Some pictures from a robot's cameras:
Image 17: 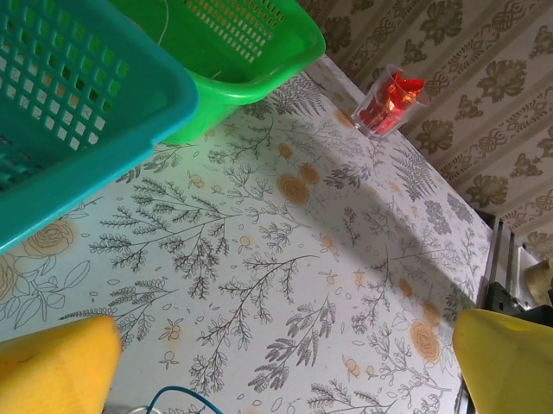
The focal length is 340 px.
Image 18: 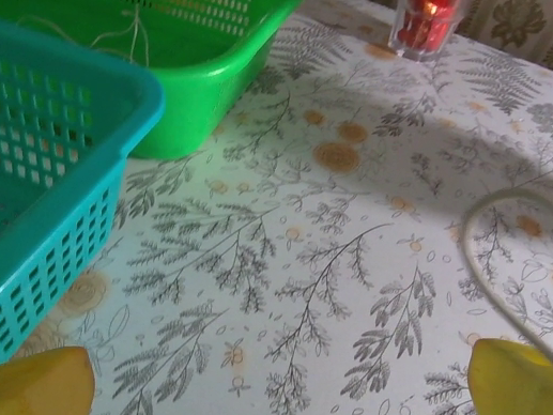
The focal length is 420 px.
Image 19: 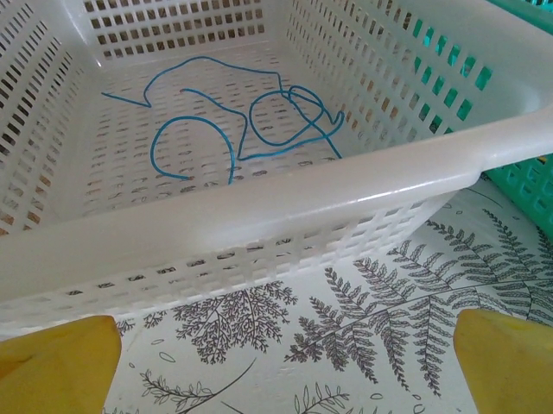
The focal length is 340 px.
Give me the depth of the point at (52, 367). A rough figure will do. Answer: Roughly 7 centimetres
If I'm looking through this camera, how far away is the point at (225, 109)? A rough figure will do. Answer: Roughly 28 centimetres
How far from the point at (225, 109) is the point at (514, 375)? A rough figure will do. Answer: Roughly 26 centimetres
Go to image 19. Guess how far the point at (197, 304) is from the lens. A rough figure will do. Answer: Roughly 17 centimetres
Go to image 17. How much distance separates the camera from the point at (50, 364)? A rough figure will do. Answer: Roughly 7 centimetres
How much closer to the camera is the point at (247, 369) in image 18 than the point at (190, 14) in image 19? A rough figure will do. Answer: 7 centimetres
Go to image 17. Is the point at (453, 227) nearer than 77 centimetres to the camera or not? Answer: Yes
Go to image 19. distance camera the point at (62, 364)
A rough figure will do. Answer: Roughly 7 centimetres
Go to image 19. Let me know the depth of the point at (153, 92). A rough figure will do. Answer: Roughly 30 centimetres
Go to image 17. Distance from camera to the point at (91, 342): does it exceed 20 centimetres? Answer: No
